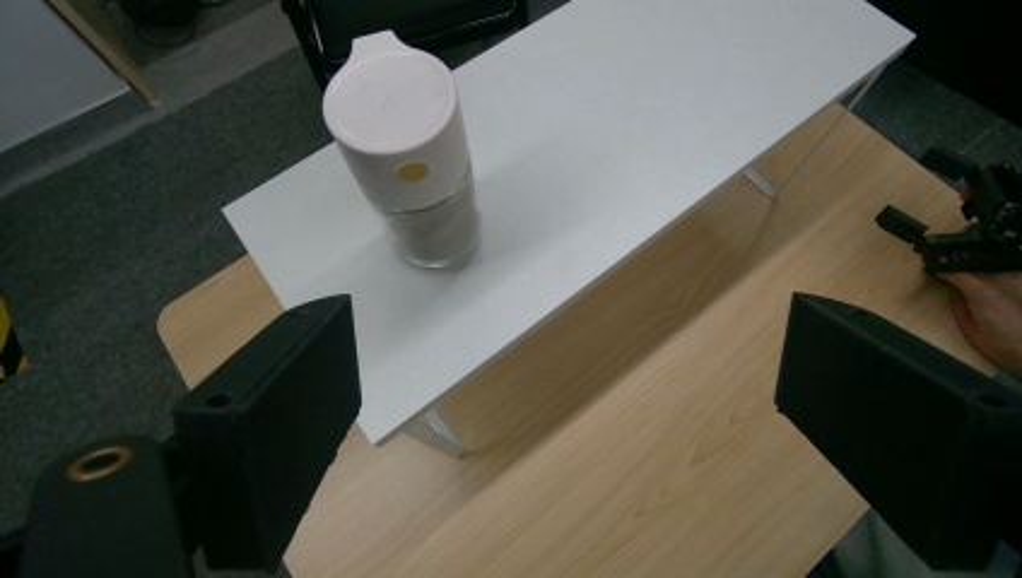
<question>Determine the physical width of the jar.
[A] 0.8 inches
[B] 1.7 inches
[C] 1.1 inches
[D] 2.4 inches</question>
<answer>D</answer>
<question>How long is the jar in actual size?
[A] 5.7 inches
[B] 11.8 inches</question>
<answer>A</answer>
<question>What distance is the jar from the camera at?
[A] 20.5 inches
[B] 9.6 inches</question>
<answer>B</answer>
